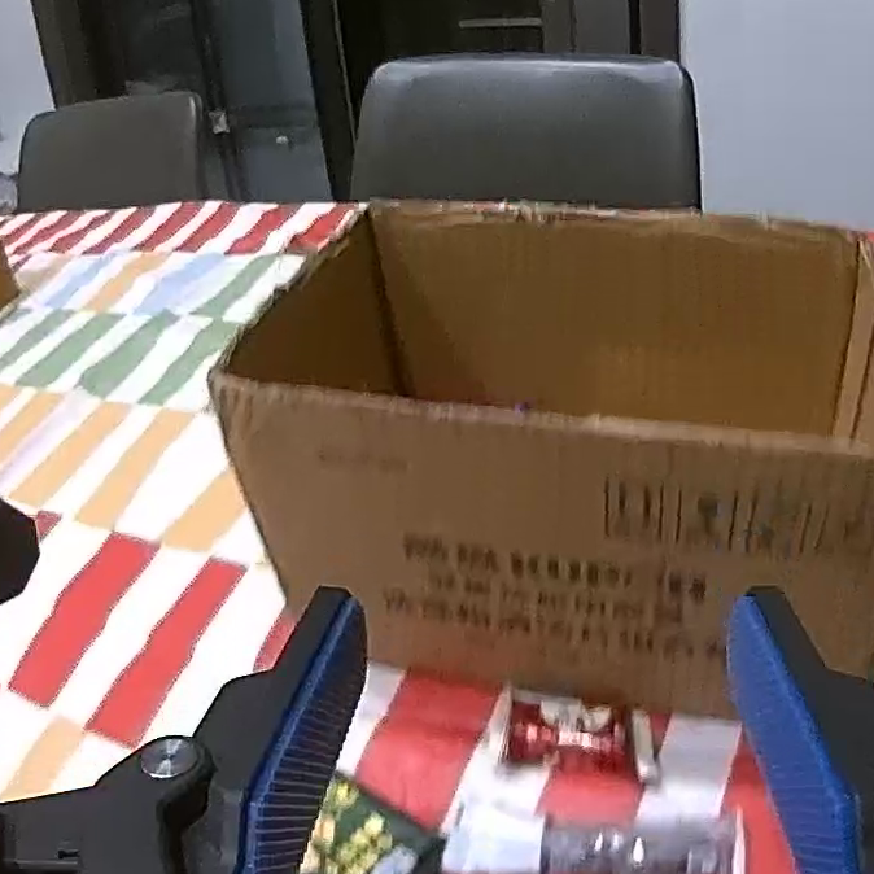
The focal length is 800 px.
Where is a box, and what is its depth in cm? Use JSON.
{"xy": [546, 433], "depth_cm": 21.9}
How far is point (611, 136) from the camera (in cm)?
77.0
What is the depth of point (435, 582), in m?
0.274
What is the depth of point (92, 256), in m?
0.724
